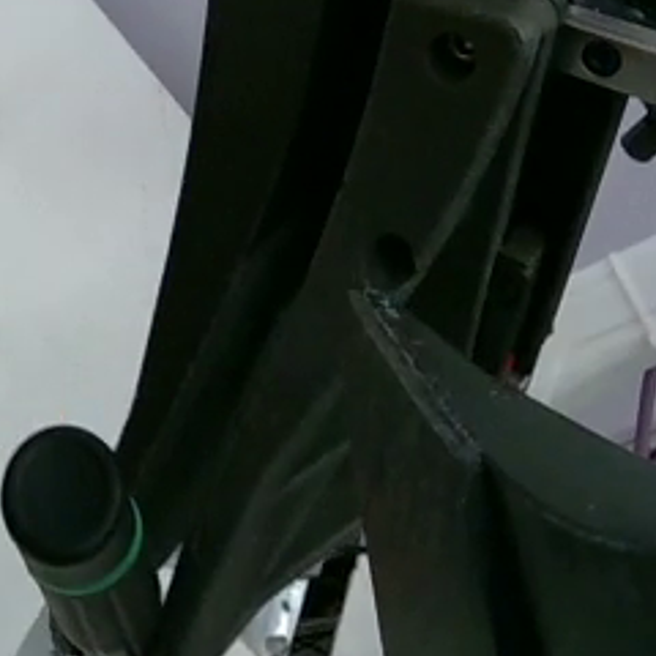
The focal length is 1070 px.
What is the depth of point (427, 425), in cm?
9.5
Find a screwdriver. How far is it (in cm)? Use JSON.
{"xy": [72, 520], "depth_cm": 13.2}
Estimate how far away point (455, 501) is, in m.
0.09
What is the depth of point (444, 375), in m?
0.11
